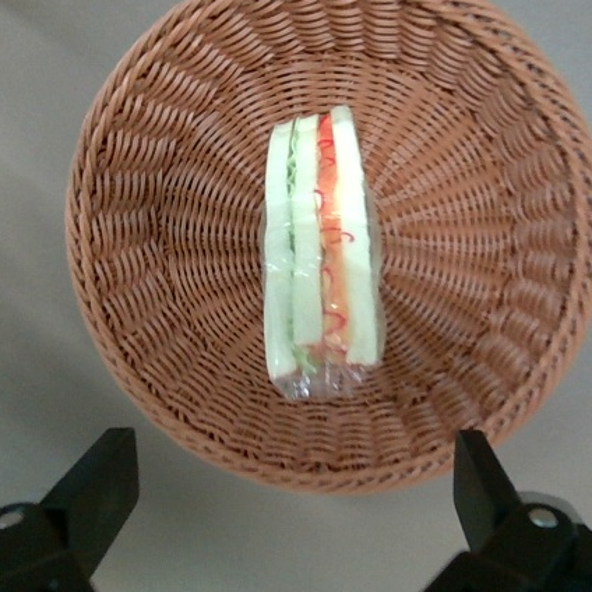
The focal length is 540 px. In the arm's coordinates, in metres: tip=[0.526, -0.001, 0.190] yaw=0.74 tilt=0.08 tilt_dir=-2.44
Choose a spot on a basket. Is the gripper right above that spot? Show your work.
Basket: at (483, 166)
Going straight down, the gripper lands at: (322, 364)
Error right in the picture ≈ 0.085 m
Error up in the picture ≈ 0.082 m
Picture right, in the arm's axes = (cos(yaw), sin(yaw)) = (cos(0.74), sin(0.74)) = (0.738, 0.674)
Picture up, in the arm's axes = (-sin(yaw), cos(yaw)) = (-0.674, 0.738)
Move = error right × picture right + error up × picture up = 0.085 × (0.738, 0.674) + 0.082 × (-0.674, 0.738) = (0.007, 0.118) m
New position = tip + move = (0.526, -0.001) + (0.007, 0.118) = (0.533, 0.117) m
Length of the move = √(0.007² + 0.118²) = 0.118 m
Lined up (within 0.02 m)? 0.118 ≥ 0.02, so no
